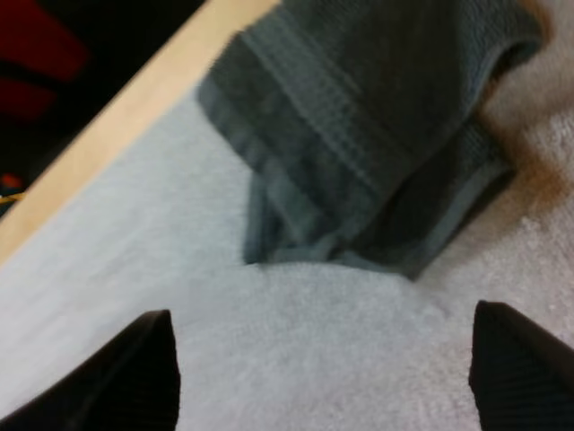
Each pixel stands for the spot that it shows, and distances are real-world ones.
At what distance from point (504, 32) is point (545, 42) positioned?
1.8cm

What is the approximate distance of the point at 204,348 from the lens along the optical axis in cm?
28.9

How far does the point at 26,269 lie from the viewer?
1.353 feet

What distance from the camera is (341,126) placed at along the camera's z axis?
0.681 feet

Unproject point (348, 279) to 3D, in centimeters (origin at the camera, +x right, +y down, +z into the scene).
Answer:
(2.4, 2.4, 24.0)

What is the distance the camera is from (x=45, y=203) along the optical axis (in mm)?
406

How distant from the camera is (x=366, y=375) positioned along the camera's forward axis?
22.9cm

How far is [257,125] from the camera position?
230mm

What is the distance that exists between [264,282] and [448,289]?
94 millimetres

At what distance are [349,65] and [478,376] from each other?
4.98 inches

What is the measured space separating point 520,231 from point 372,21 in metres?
0.095

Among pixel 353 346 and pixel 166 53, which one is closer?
pixel 353 346

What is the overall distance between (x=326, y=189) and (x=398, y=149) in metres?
0.032

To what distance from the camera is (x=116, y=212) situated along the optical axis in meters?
0.351

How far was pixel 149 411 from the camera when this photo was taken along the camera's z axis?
0.310 ft

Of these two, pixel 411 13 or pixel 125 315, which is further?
pixel 125 315

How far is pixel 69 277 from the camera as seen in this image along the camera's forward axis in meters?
0.375

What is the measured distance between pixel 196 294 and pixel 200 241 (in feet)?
0.093

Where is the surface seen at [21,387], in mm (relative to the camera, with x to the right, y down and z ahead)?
(-197, 118, 398)

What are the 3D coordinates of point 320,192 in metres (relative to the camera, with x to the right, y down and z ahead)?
(0.011, -0.012, 0.216)

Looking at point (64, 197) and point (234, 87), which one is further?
point (64, 197)
